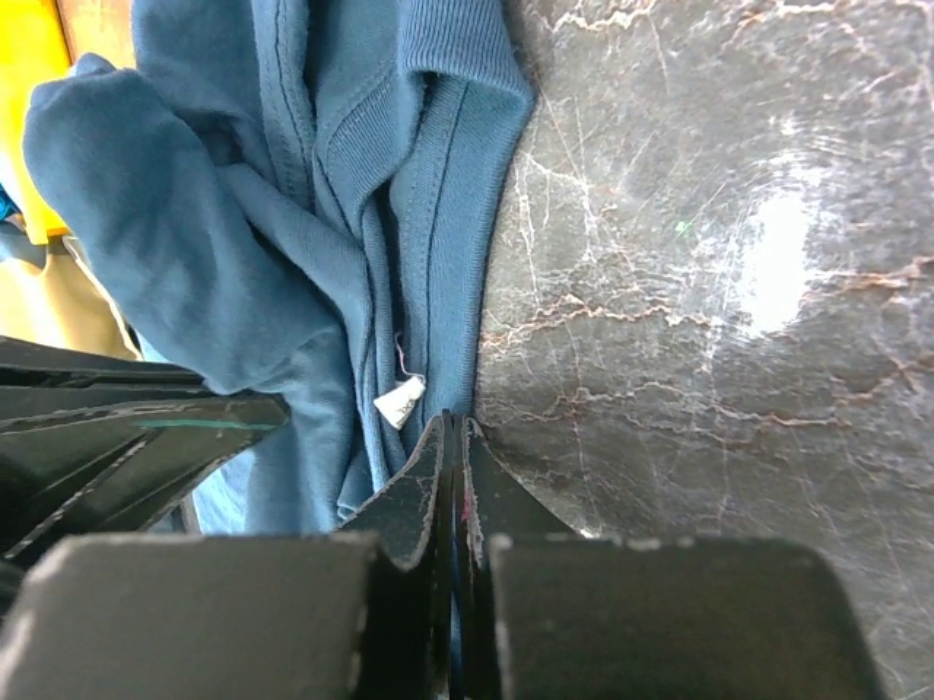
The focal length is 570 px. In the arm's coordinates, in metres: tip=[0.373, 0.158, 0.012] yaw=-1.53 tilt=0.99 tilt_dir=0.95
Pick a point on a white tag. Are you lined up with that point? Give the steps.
White tag: pixel (397, 404)
Spot straight below the gripper: (468, 426)
Error right in the picture ~ -0.012 m
Error up in the picture ~ 0.006 m
Picture right, in the arm's axes = (cos(yaw), sin(yaw)) = (cos(-1.53), sin(-1.53)) = (0.041, -0.999)
Picture up, in the arm's axes = (-sin(yaw), cos(yaw)) = (0.999, 0.041)
Move = error right * picture right + error up * picture up = -0.012 * (0.041, -0.999) + 0.006 * (0.999, 0.041) = (0.006, 0.012) m
New position = tip + move = (0.373, 0.158) + (0.006, 0.012) = (0.379, 0.170) m
Distance to move = sqrt(0.006**2 + 0.012**2) = 0.013 m
Lined up (within 0.02 m)? 0.013 < 0.02, so yes
